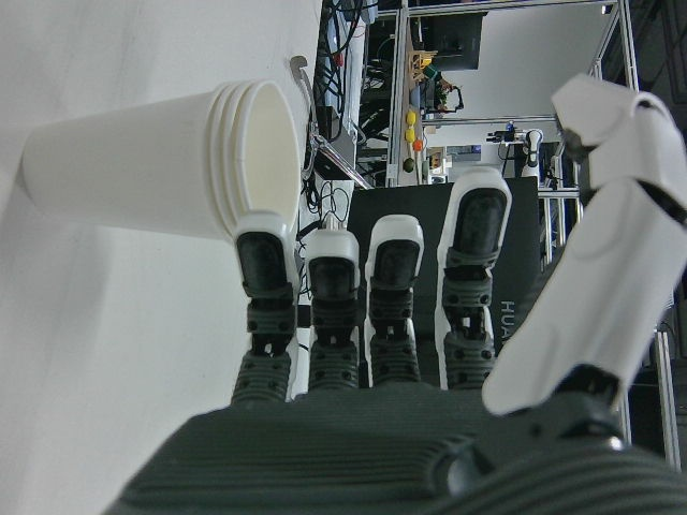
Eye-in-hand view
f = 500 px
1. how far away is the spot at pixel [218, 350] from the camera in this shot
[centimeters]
About 46.1 centimeters from the camera.
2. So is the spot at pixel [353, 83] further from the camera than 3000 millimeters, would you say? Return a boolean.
false
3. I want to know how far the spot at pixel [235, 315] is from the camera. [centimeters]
Roughly 49.6 centimeters from the viewpoint.
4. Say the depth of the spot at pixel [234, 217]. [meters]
Depth: 0.221 meters.
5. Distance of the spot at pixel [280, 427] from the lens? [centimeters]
Approximately 8.0 centimeters.
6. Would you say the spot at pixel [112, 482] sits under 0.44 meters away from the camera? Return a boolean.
true
